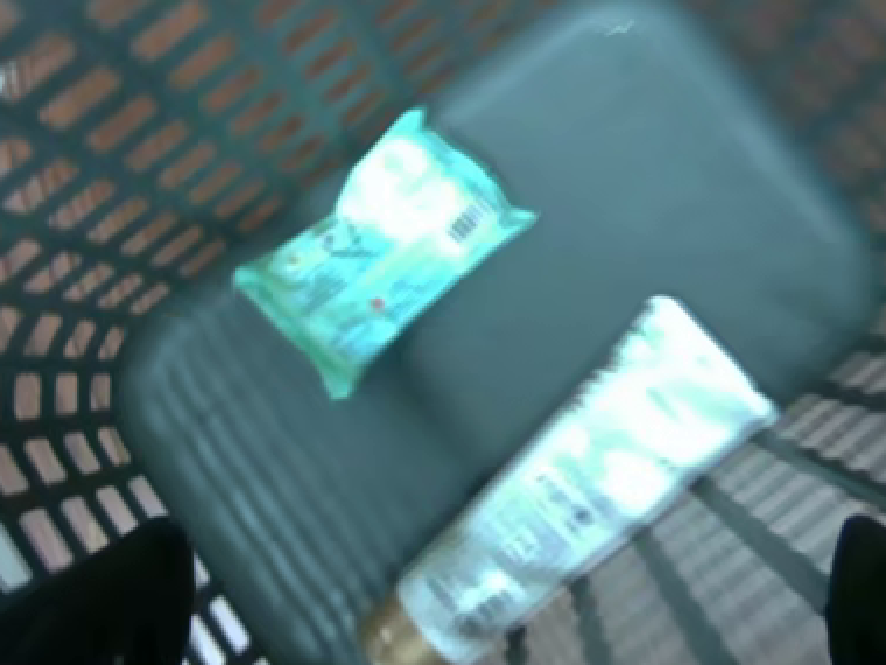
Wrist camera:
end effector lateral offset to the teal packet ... left by 5.6 centimeters
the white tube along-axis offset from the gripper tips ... 20.1 centimeters
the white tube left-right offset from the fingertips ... right by 3.7 centimeters
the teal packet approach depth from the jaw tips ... 26.6 centimeters
